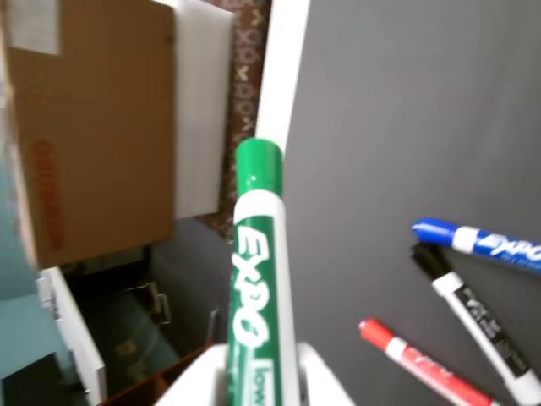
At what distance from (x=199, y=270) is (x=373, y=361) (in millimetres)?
1692

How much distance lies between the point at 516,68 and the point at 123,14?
1.628ft

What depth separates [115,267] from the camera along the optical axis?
100.50 inches

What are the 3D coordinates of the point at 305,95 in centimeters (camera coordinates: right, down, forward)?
(3.8, -11.5, 30.2)

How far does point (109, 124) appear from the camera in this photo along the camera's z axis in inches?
18.77

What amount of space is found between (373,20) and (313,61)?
0.214ft

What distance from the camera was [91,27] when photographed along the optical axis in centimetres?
41.6

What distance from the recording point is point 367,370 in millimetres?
303

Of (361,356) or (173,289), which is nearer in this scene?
(361,356)

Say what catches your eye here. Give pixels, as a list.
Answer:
- green marker (255, 278)

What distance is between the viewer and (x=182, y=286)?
2090 mm

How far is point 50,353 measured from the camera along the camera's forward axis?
200.6 centimetres

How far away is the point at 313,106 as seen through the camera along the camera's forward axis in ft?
0.976

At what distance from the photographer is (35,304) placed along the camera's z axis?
243.1 cm

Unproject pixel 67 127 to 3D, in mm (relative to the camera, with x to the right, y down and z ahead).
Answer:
(-301, -119, 438)

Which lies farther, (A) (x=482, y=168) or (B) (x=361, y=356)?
(B) (x=361, y=356)

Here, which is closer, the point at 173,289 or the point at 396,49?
the point at 396,49

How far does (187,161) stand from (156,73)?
37.8 centimetres
